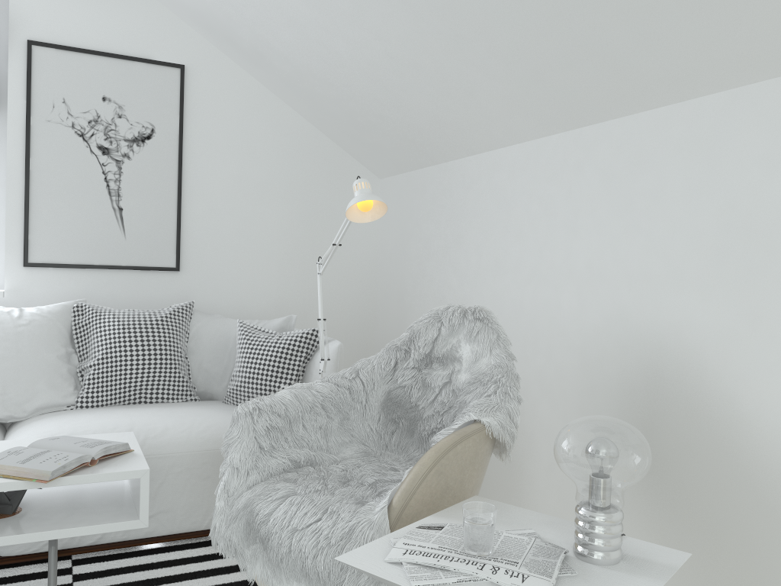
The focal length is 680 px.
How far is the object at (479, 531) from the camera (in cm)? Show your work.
Opposite edges: (480, 501), (475, 554)
Physical size: about 10.4 cm
Size in pixels = sqrt((480 - 475)^2 + (554 - 501)^2) = 53 px
Depth = focal length * physical size / size in pixels = 680 * 10.4 / 53 = 133.4 cm
